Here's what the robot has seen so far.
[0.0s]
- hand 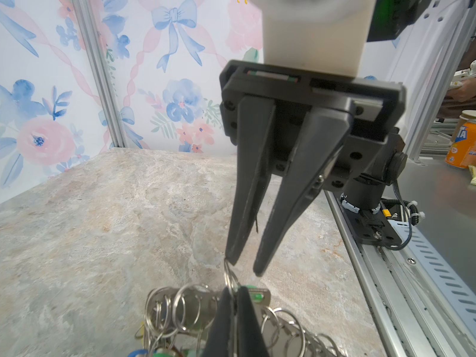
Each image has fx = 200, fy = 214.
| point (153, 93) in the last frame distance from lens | 0.700 m. |
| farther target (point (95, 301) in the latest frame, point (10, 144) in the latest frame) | Point (10, 144) in the latest frame. |
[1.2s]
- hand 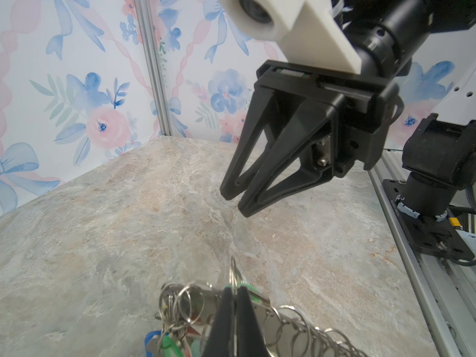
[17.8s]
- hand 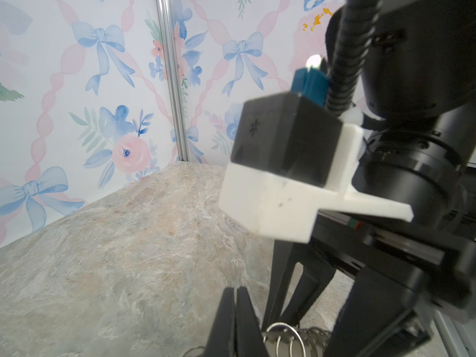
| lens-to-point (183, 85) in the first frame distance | 0.671 m. |
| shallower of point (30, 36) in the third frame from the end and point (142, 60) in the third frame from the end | Point (30, 36) in the third frame from the end. |
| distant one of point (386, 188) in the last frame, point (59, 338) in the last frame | Point (59, 338) in the last frame. |
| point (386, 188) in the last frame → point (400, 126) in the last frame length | 0.041 m. |
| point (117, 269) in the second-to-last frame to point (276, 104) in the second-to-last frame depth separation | 0.132 m. |
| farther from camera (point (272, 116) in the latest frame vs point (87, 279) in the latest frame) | Point (87, 279) in the latest frame. |
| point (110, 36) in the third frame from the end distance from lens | 0.642 m. |
